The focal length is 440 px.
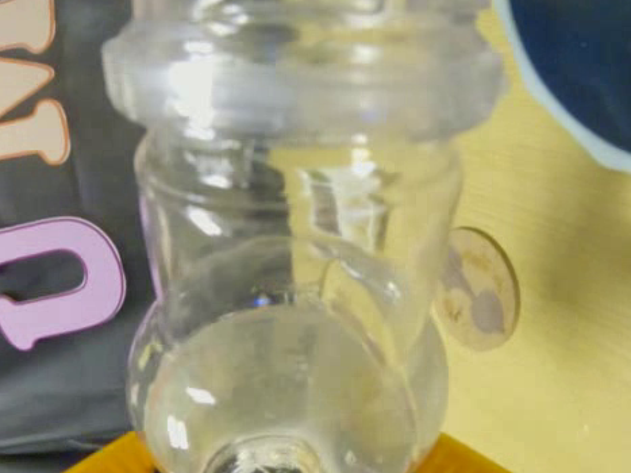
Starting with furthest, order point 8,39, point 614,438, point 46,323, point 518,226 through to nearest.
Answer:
point 46,323, point 8,39, point 518,226, point 614,438

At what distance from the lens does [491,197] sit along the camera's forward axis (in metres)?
0.26

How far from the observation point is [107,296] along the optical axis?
0.77 metres

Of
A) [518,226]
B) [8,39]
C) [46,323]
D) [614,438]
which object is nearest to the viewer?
[614,438]

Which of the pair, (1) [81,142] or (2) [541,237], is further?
(1) [81,142]

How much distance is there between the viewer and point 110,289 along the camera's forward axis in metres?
0.77

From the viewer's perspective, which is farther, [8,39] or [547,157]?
[8,39]

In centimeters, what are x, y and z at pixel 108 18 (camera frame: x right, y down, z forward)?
(-34.0, -42.5, 60.1)

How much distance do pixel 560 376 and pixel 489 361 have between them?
0.224 feet

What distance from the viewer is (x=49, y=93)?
2.014ft

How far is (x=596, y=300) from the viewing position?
189 mm

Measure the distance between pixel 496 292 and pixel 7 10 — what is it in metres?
0.85

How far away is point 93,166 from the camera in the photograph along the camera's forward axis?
68.5cm

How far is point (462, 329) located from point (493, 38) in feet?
0.74

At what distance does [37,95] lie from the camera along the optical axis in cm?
60.7

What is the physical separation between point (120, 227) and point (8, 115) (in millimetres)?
315

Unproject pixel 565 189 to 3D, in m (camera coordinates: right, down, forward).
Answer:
(0.129, -0.028, 0.201)

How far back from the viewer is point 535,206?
224 mm

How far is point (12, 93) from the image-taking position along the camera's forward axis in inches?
23.19

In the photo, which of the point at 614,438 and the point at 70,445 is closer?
the point at 614,438

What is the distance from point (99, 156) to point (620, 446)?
793 mm

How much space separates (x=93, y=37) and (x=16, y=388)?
0.84 m

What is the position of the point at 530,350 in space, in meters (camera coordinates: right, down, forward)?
(0.131, 0.078, 0.239)
